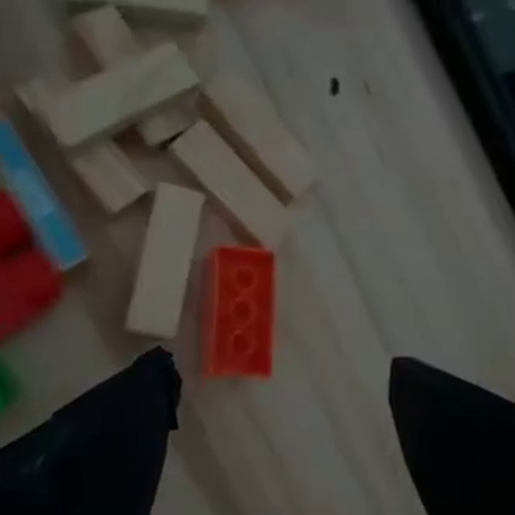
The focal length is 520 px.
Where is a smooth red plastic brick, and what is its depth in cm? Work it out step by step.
Location: (239, 294)
Endpoints: (238, 247), (238, 375)
Size in pixels = 375 − 247 = 128 px
True size ≈ 6.2 cm
Distance from the camera = focal length × true size / size in pixels = 520 × 6.2 / 128 = 25.2 cm
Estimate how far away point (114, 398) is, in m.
0.082
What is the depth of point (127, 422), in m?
0.077
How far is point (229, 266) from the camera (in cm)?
25.4
